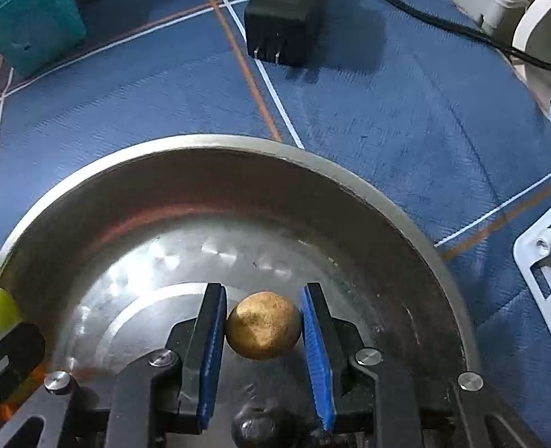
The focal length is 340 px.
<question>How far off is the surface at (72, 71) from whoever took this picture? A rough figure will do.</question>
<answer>around 21 centimeters</answer>
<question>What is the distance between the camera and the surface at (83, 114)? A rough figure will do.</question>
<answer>around 19 centimeters</answer>
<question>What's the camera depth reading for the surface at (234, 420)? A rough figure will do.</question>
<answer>around 13 centimeters</answer>
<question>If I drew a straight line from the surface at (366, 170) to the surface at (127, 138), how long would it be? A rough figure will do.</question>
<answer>around 14 centimeters</answer>
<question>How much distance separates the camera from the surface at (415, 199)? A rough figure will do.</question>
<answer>around 17 centimeters</answer>
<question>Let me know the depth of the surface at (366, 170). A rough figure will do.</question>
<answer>around 17 centimeters</answer>
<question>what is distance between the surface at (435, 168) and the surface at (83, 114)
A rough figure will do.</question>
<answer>around 22 centimeters</answer>
